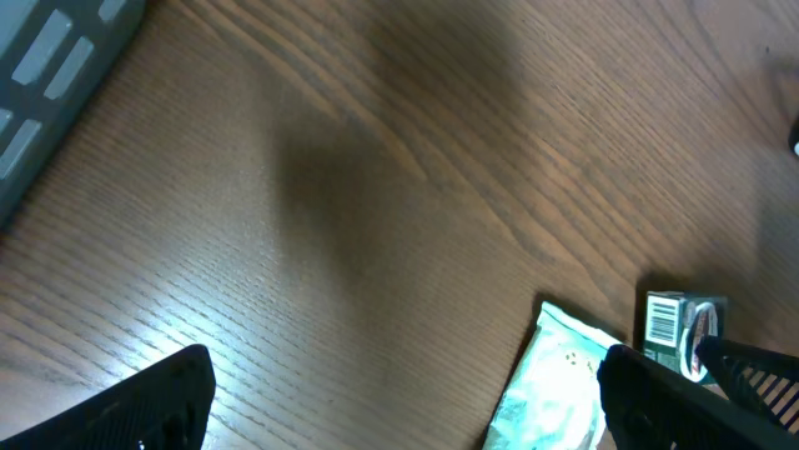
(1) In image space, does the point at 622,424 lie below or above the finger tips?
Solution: below
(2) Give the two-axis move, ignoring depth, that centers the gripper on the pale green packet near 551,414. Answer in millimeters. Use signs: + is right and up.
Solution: (89, -134)
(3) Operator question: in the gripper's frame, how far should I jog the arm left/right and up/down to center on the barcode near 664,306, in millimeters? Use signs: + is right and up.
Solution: (178, -97)
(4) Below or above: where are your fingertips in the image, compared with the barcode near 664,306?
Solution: below
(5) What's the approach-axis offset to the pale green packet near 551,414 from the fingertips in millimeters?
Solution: 96
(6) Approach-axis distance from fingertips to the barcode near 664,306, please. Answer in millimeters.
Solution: 151
